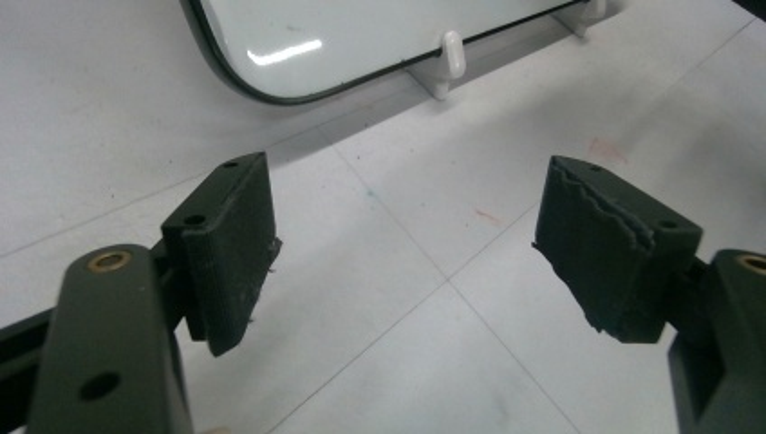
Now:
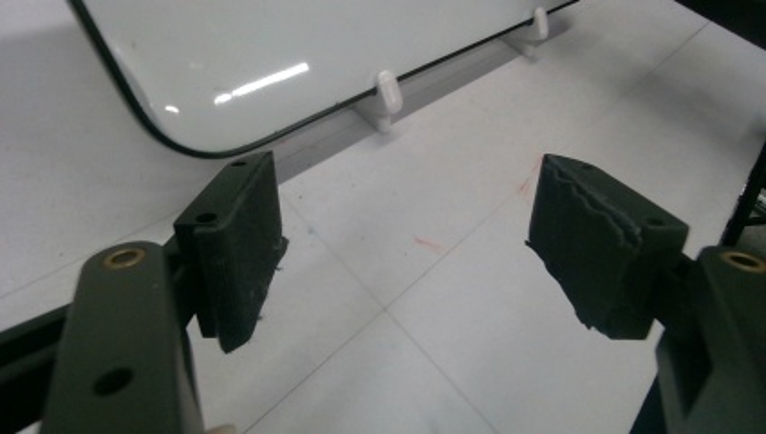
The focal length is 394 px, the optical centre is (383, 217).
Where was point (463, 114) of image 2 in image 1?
[518, 88]
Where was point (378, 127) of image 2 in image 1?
[434, 93]
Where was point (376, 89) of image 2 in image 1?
[441, 50]
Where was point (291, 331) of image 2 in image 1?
[354, 295]
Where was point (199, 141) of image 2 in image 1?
[268, 84]
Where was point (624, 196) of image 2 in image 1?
on the gripper
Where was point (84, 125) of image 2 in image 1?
[132, 63]
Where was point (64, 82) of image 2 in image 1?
[110, 16]
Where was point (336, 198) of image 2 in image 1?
[395, 161]
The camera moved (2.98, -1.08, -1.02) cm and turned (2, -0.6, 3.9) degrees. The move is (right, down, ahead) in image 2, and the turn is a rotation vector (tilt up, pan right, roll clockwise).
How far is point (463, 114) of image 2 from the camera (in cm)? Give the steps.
In image 1: (518, 88)
Lens distortion: small
Without the rotation = (518, 88) rotated by (-2, 0.6, -3.9) degrees = (513, 94)
Disparity in x = 513 - 463 = 50 px
Pixels from centre = 513 - 383 = 130 px
Depth = (focal length * move right - pixels from centre * move ahead) / disparity = (394 * 2.98 - 130 * (-1.02)) / 50 = (1174.12 - (-132.6)) / 50 = 1306.72 / 50 = 26.1 cm
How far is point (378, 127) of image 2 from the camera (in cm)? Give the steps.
In image 1: (434, 93)
Lens distortion: small
Without the rotation = (434, 93) rotated by (-2, 0.6, -3.9) degrees = (430, 105)
Disparity in x = 430 - 378 = 52 px
Pixels from centre = 430 - 383 = 47 px
Depth = (focal length * move right - pixels from centre * move ahead) / disparity = (394 * 2.98 - 47 * (-1.02)) / 52 = (1174.12 - (-47.94)) / 52 = 1222.06 / 52 = 23.5 cm
